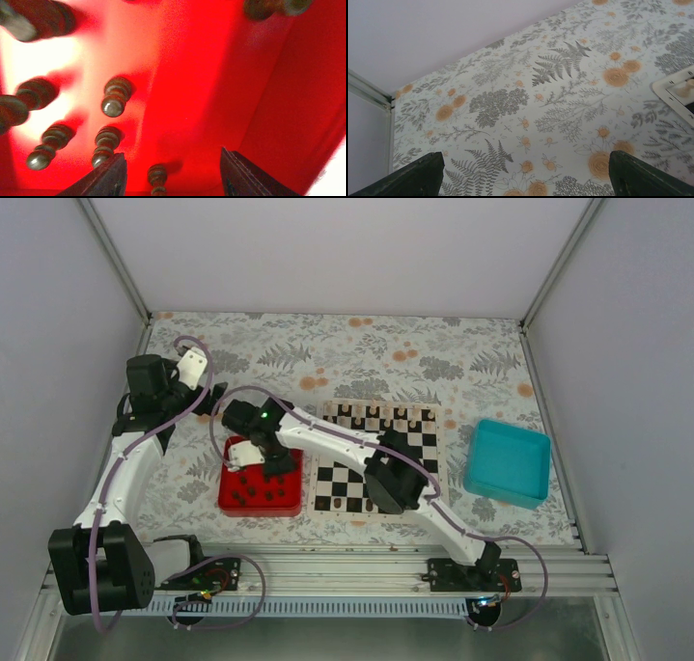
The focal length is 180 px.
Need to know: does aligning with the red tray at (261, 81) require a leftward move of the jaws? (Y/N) N
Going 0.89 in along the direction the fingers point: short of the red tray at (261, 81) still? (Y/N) Y
